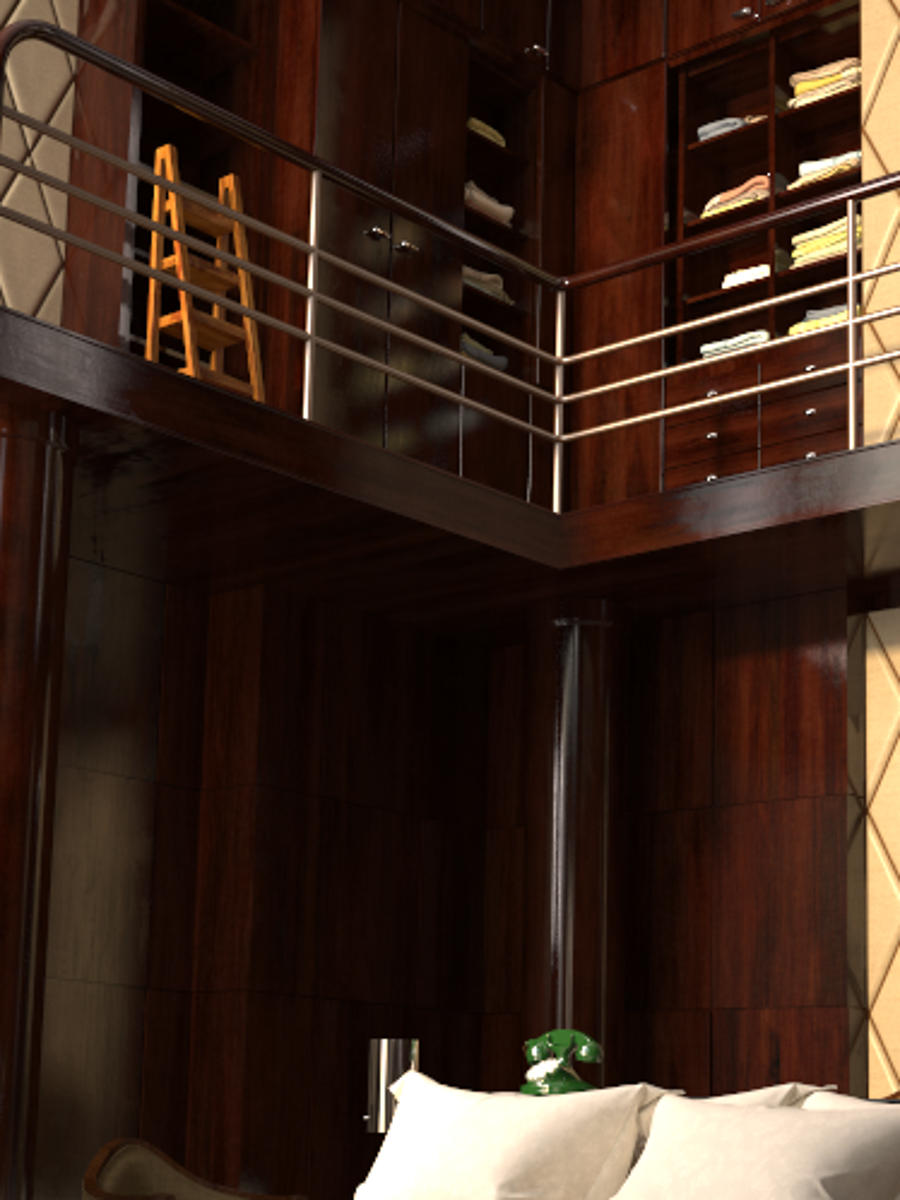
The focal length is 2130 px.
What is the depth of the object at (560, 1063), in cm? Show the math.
Opposite edges: (526, 1059), (602, 1059)
True size ≈ 14.8 cm
Apparent size = 602 − 526 = 76 px
Distance = focal length × true size / apparent size = 2130 × 14.8 / 76 = 414.8 cm
